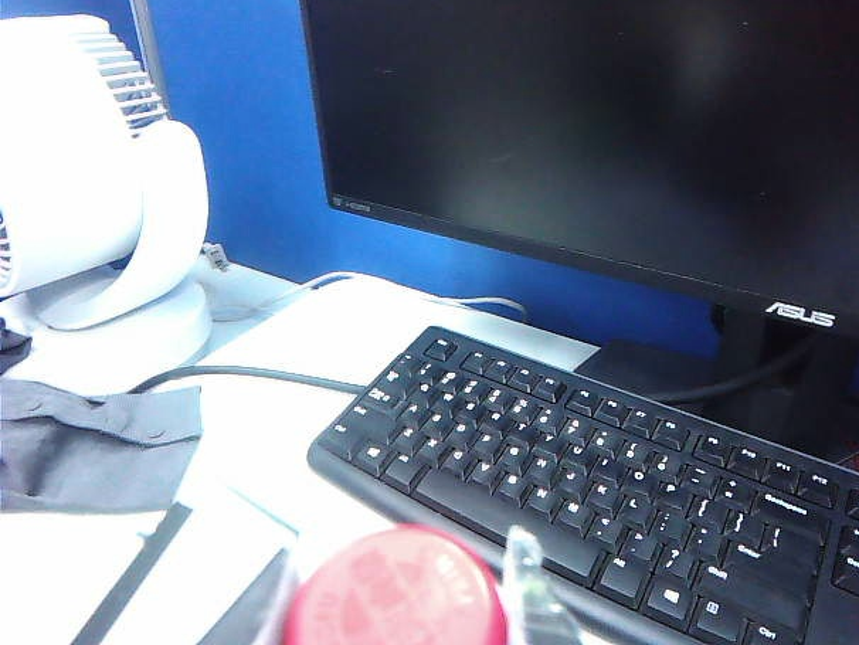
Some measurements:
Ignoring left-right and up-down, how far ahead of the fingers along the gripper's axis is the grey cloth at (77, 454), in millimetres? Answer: 230 mm
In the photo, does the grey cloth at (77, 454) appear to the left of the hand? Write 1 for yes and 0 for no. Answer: 1
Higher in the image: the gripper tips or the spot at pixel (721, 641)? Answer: The gripper tips
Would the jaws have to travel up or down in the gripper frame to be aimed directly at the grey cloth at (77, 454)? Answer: Down
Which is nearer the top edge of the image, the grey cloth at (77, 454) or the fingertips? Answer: The grey cloth at (77, 454)
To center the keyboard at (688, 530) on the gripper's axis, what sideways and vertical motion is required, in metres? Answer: Right 0.126 m / down 0.202 m
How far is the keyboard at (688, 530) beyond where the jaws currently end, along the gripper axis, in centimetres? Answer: 17.1 cm
